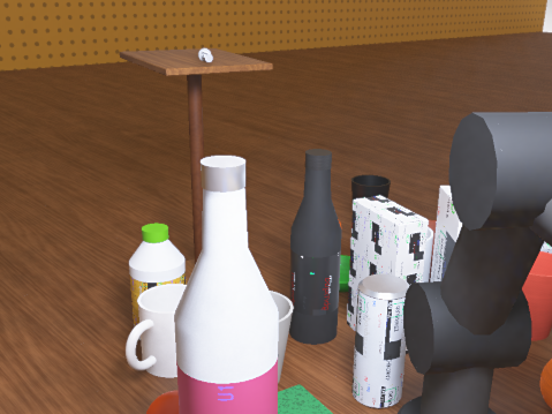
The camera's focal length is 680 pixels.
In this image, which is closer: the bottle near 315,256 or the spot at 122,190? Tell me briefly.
the bottle near 315,256
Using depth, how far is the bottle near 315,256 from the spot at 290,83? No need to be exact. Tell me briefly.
193 cm
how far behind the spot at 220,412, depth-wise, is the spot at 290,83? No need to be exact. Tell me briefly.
215 cm.
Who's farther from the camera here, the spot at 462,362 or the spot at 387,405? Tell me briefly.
The spot at 387,405, I'd say.
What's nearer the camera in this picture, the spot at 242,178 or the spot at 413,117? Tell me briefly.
Going with the spot at 242,178.
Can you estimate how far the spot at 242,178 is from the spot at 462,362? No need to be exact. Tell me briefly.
Around 25 cm.
